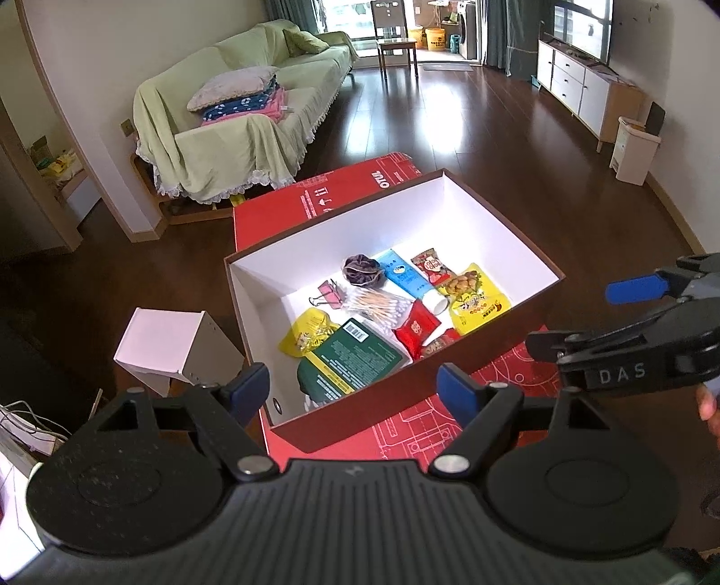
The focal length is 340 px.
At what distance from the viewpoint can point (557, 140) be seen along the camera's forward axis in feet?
6.44

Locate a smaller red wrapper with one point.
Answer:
[438, 345]

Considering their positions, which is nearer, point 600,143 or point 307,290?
point 307,290

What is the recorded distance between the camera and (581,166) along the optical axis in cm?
173.5

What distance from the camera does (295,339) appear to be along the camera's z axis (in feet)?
1.51

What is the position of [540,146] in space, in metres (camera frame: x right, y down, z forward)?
(1.296, -0.969, 1.926)

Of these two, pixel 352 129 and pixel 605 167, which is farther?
pixel 352 129

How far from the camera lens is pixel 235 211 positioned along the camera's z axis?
2.250 feet

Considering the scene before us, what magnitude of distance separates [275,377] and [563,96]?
121.31 inches

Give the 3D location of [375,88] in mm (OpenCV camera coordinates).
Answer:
(220, -1973, 2936)

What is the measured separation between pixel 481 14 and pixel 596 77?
6.828 ft

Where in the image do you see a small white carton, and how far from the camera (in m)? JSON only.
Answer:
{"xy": [167, 349], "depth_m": 0.894}

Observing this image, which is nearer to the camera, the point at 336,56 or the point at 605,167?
the point at 605,167

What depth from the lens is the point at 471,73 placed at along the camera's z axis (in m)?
3.08

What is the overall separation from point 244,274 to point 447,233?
1.076 feet

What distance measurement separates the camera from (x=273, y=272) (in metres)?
0.47

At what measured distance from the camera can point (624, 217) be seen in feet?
4.61

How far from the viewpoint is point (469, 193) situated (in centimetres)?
43.5

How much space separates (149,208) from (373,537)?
84.26 inches
